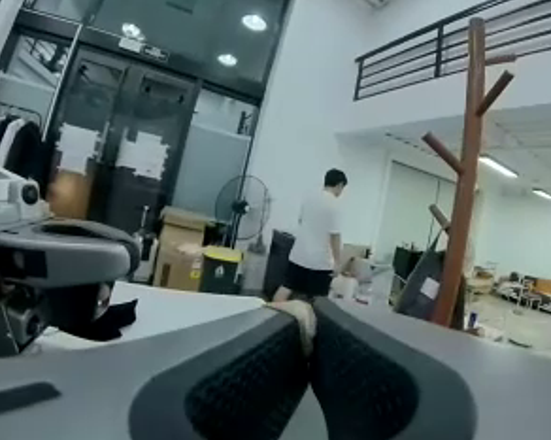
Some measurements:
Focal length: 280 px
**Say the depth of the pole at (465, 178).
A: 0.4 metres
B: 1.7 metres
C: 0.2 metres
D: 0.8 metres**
A

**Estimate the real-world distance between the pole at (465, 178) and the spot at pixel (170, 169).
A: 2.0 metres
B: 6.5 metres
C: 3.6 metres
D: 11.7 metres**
C

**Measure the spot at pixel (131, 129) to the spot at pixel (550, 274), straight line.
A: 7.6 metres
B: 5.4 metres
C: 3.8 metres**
A

